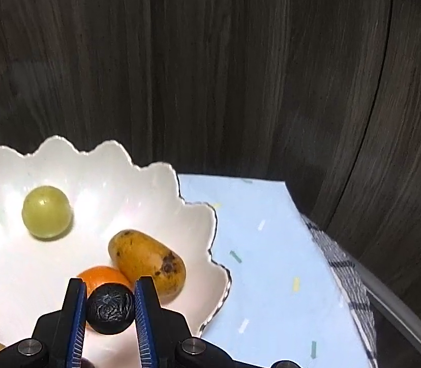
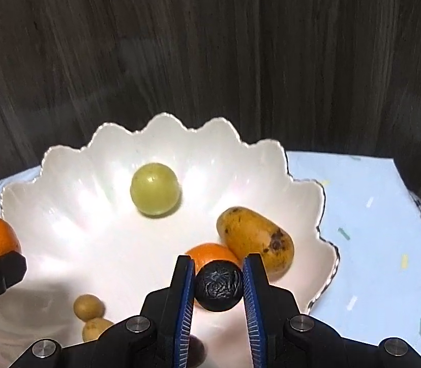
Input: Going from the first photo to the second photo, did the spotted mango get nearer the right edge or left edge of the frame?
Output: Right edge
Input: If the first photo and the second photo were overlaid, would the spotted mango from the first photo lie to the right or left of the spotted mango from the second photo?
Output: Left
